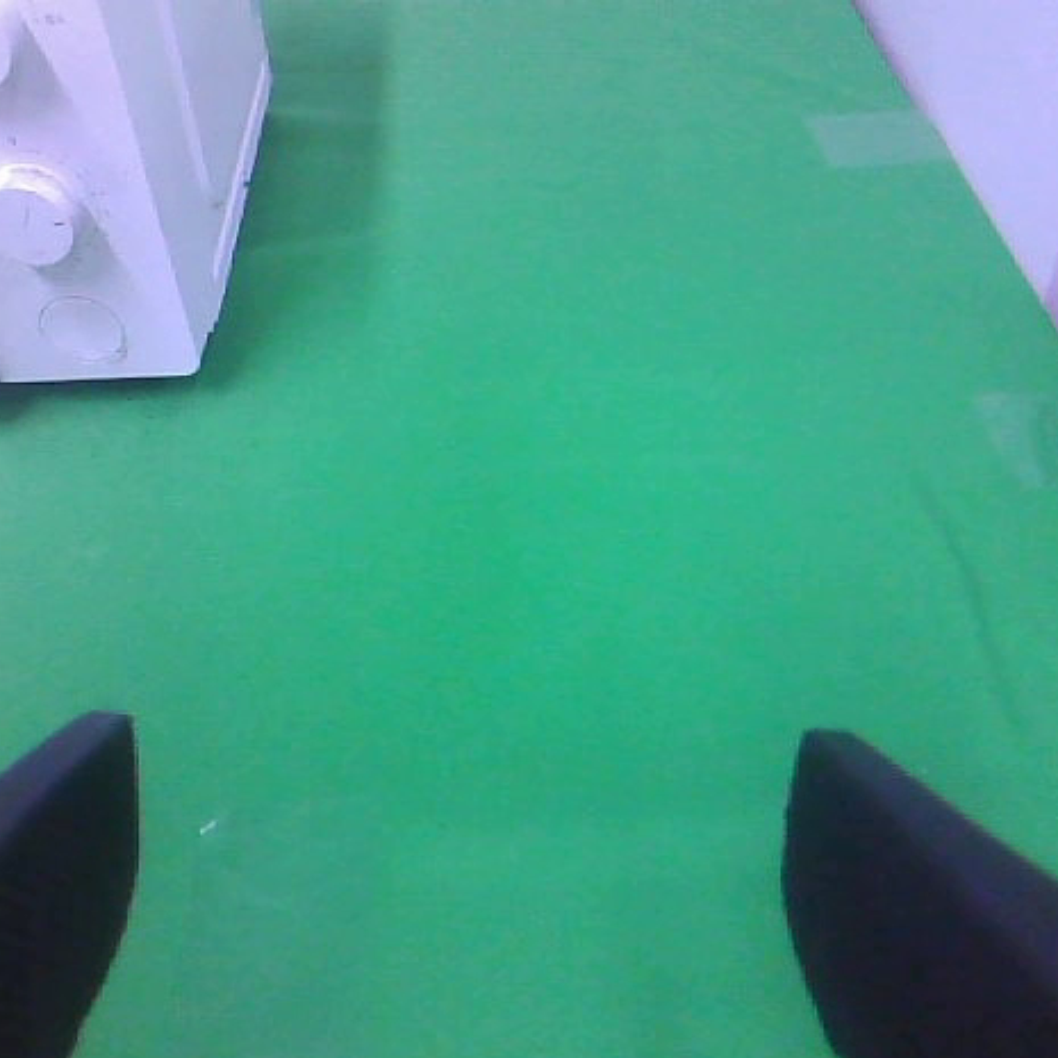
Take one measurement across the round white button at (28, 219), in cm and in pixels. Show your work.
Physical size ≈ 3.7 cm
Edge pixels: (5, 255), (55, 179)
Size in the image = √((55 − 5)² + (255 − 179)²) = 91 px
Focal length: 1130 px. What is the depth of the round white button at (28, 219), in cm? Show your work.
Depth = focal length × physical size ÷ size in the image = 1130 × 3.7 ÷ 91 = 45.9 cm
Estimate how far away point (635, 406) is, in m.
0.52
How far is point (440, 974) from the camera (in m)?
0.36
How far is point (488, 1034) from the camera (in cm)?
34.5
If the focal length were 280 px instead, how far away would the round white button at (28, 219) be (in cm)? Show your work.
Depth = focal length × physical size ÷ size in the image = 280 × 3.7 ÷ 91 = 11.4 cm
